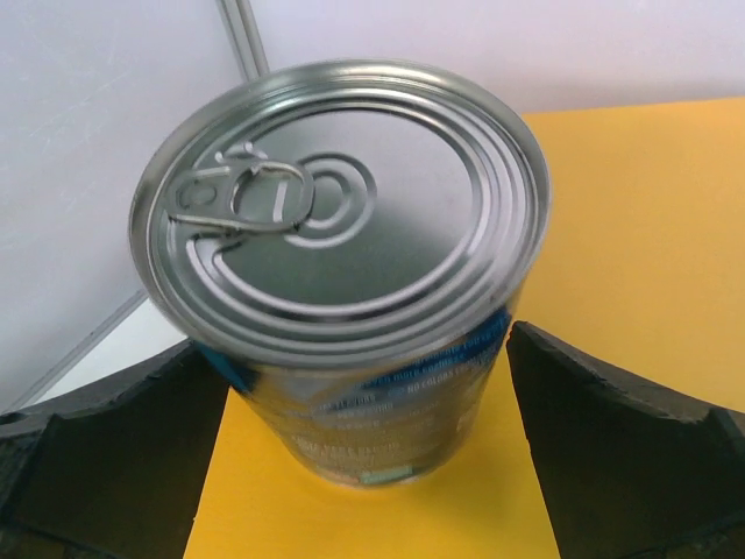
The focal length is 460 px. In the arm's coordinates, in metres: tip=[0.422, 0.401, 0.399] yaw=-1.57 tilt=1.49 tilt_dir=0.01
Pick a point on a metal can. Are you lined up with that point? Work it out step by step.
Metal can: at (338, 226)
Going straight down, the gripper lands at: (370, 330)
Offset right in the picture ≈ -0.001 m
Offset up in the picture ≈ -0.010 m (measured in the arm's xy plane; from this camera angle, the point appears above the landing spot)
Picture right, in the arm's axes = (cos(yaw), sin(yaw)) = (cos(-1.57), sin(-1.57)) = (0.001, -1.000)
Picture up, in the arm's axes = (-sin(yaw), cos(yaw)) = (1.000, 0.001)
Move = offset right * picture right + offset up * picture up = -0.001 * (0.001, -1.000) + (-0.010) * (1.000, 0.001) = (-0.010, 0.001) m
New position = tip + move = (0.422, 0.401) + (-0.010, 0.001) = (0.412, 0.402) m
Length of the move = sqrt((-0.010)^2 + 0.001^2) = 0.010 m
Lined up (within 0.02 m)? 0.010 < 0.02, so yes
